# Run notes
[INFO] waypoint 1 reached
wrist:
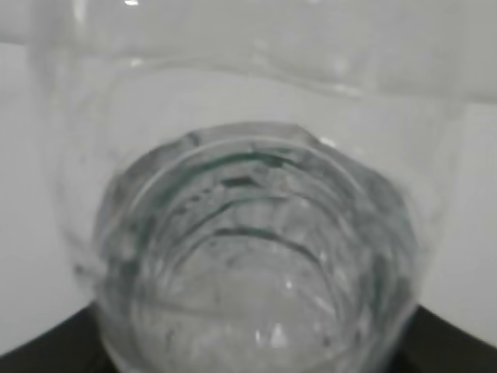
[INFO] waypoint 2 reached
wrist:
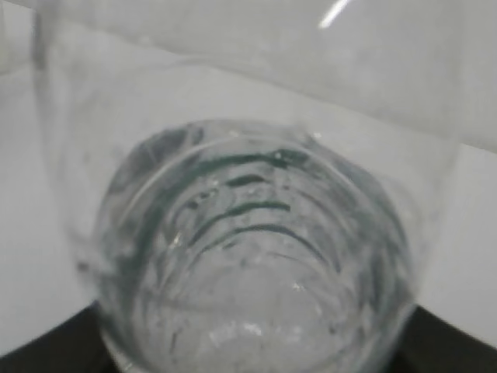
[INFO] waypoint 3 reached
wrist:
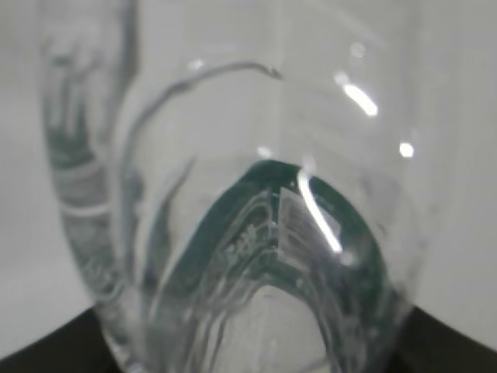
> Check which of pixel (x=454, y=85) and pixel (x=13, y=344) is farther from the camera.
pixel (x=454, y=85)
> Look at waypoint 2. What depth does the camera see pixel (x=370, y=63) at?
roughly 41.3cm
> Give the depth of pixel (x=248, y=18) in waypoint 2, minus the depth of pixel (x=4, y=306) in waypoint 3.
21.1cm
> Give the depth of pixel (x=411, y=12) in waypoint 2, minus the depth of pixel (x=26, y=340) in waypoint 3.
12.2cm
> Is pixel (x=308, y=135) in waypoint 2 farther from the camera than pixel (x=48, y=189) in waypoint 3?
yes
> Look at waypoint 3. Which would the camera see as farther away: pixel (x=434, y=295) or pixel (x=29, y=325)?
pixel (x=434, y=295)
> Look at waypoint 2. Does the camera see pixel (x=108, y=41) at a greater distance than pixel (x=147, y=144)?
yes
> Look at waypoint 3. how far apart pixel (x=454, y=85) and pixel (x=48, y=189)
roughly 36.8cm
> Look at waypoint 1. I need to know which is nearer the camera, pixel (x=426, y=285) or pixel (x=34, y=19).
pixel (x=426, y=285)
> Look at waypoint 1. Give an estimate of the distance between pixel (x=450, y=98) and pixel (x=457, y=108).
roughly 2.2cm
